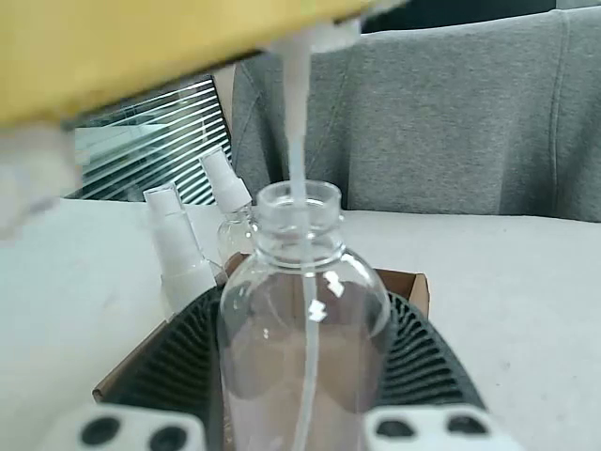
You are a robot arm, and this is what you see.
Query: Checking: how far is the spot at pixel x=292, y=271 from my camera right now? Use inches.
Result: Roughly 4.0 in
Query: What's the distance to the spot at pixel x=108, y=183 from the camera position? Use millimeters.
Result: Roughly 1045 mm
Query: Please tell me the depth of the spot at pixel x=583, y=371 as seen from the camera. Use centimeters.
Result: Roughly 25.8 cm
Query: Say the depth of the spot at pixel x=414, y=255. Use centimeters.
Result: Roughly 38.9 cm
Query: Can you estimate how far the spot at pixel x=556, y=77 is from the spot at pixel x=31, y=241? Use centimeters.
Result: Roughly 62.9 cm
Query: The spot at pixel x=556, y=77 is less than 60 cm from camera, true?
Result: Yes
